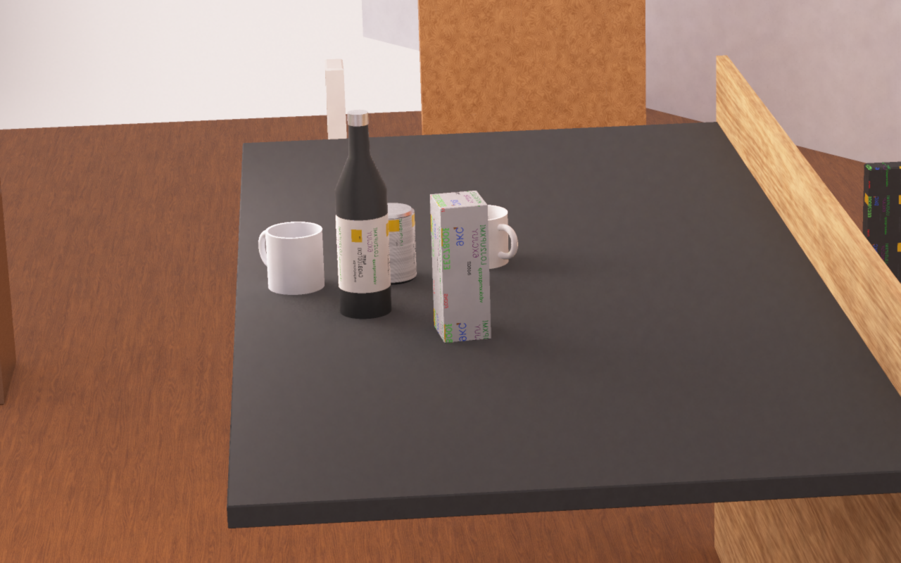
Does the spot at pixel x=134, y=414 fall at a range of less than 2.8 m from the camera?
No.
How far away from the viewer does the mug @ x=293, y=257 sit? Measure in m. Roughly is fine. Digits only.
3.8
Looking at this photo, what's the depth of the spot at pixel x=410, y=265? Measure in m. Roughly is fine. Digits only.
3.8
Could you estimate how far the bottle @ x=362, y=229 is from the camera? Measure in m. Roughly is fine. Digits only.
3.6
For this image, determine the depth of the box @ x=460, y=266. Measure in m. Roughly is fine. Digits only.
3.6
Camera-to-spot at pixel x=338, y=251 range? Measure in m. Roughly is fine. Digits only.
3.7
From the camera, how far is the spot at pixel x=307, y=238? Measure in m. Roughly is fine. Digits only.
3.8
